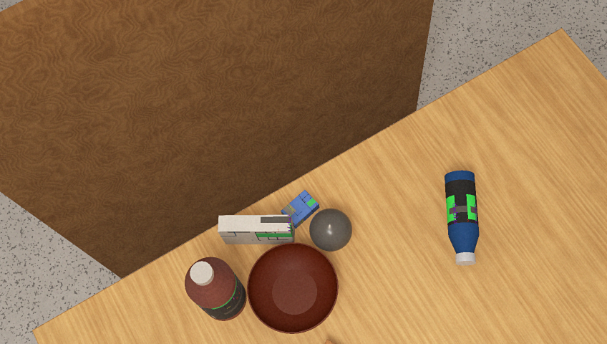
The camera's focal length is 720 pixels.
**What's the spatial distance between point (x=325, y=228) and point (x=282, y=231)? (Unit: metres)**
0.06 metres

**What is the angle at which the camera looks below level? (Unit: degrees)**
68 degrees

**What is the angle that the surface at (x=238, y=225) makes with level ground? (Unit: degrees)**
0 degrees

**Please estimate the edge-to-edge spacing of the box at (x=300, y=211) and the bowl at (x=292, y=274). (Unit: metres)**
0.04 metres

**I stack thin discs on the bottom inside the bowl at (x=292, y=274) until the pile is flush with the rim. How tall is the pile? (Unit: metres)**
0.04 metres

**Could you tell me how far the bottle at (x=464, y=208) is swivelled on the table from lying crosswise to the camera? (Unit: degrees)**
89 degrees

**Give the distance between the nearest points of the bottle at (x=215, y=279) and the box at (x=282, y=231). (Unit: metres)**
0.05 metres

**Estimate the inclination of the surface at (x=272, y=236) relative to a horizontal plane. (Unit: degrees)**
90 degrees

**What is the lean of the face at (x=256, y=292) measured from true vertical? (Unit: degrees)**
45 degrees

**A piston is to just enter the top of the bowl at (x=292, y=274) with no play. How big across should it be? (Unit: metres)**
0.13 metres

